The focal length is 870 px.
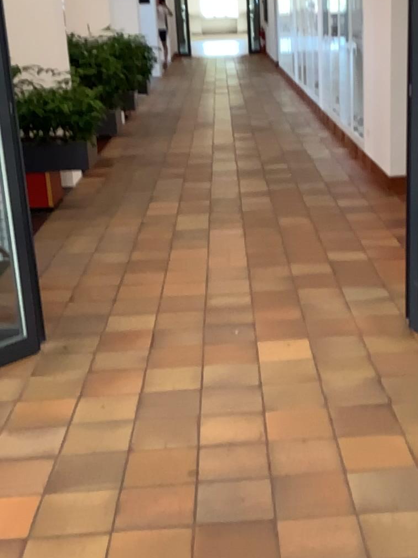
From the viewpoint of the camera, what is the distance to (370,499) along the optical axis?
2850 mm

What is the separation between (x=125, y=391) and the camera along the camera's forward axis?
379cm

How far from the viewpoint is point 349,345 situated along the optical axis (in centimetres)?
413

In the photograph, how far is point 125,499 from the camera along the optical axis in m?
2.96

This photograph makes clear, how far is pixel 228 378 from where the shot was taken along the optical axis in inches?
151

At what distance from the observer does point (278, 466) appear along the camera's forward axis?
309 centimetres

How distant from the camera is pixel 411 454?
10.2 feet
